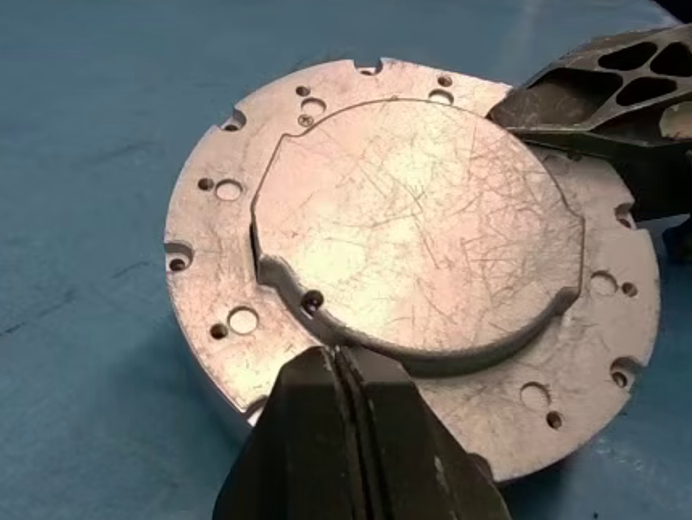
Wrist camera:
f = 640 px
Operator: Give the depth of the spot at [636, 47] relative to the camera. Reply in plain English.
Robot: The spot at [636, 47] is at a depth of 14.9 cm.
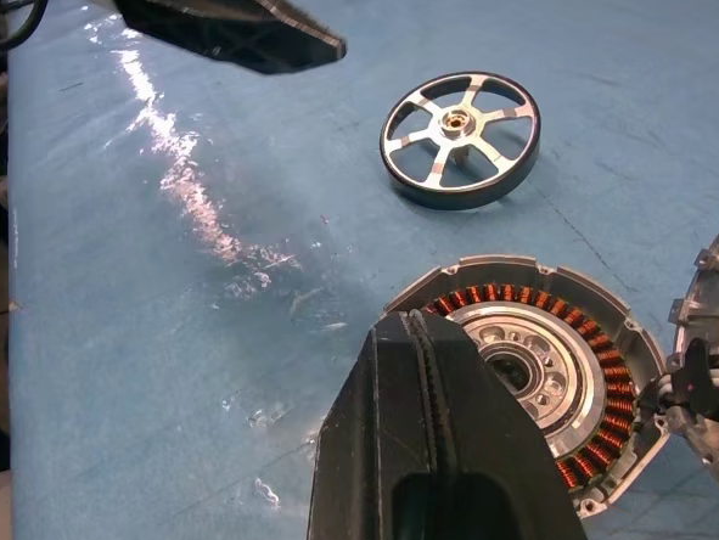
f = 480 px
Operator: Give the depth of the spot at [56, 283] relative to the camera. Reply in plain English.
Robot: The spot at [56, 283] is at a depth of 25.5 cm.
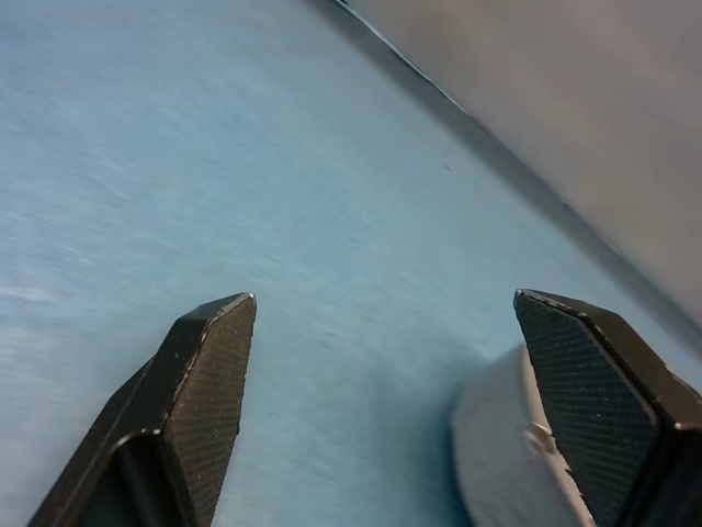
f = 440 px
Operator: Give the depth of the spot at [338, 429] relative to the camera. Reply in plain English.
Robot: The spot at [338, 429] is at a depth of 13.6 cm.
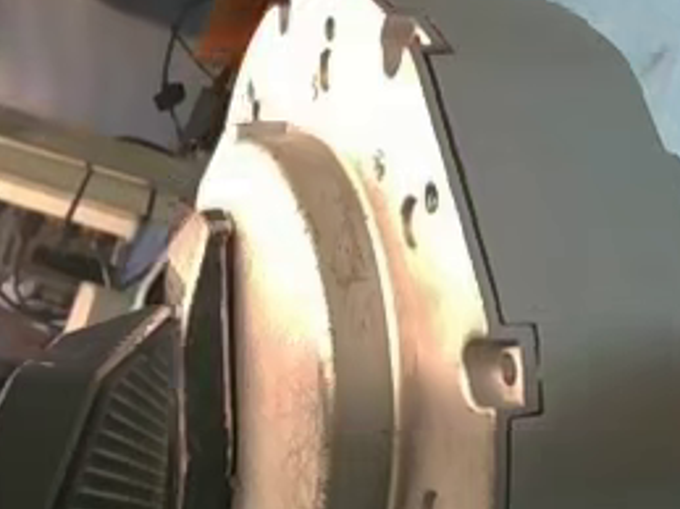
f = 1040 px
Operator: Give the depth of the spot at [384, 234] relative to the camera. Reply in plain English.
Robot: The spot at [384, 234] is at a depth of 10.5 cm.
